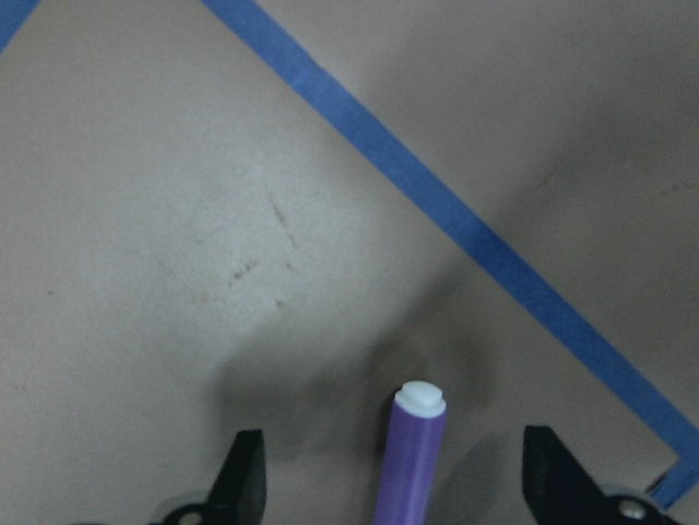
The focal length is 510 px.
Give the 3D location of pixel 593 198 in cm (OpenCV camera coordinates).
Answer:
(7.1, -1.9, 15.0)

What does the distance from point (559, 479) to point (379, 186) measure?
91mm

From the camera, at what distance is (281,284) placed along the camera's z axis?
15.6 cm

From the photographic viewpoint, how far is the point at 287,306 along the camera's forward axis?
157 millimetres

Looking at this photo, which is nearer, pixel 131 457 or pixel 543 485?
pixel 543 485

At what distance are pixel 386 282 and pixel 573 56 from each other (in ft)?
0.275

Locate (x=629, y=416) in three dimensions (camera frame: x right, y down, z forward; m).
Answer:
(0.089, 0.050, 0.163)

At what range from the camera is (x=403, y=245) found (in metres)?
0.153

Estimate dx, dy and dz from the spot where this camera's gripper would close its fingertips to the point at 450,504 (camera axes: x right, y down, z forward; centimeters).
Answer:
(2.0, 2.3, 0.9)

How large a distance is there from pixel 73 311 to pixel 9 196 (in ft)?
0.126

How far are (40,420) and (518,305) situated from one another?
0.511 ft

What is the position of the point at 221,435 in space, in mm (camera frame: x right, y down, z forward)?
(-43, 57, 165)

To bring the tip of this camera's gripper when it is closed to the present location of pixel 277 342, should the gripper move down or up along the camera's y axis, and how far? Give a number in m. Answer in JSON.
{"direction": "up", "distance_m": 0.033}

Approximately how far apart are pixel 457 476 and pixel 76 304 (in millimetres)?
133

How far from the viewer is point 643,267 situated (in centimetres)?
15.4

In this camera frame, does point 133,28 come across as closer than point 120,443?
Yes

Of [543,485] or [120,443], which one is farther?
[120,443]

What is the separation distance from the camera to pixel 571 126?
0.146 m

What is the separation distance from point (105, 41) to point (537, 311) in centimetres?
14.9

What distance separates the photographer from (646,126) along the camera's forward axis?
0.146m

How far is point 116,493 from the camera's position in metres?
0.167

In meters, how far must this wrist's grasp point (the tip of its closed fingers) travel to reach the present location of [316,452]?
0.025

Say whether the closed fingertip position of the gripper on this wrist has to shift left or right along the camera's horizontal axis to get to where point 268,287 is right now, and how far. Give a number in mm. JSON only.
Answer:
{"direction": "left", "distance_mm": 38}

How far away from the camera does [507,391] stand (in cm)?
16.1

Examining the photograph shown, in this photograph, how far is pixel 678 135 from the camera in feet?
0.481
